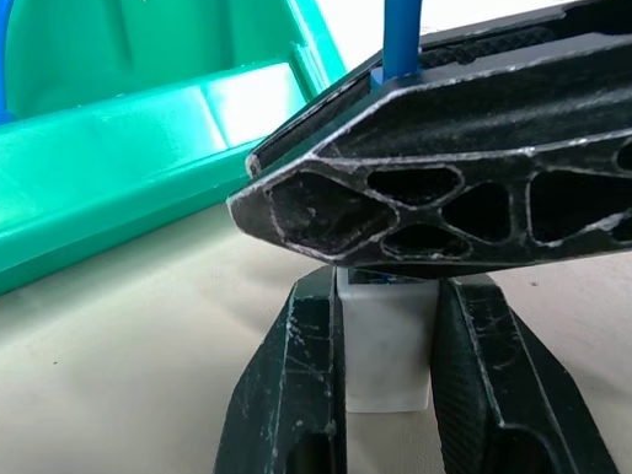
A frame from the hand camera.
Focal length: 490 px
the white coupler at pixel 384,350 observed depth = 0.09 meters
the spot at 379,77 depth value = 0.07 meters
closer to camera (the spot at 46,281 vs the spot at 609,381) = the spot at 609,381
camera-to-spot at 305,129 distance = 0.08 meters
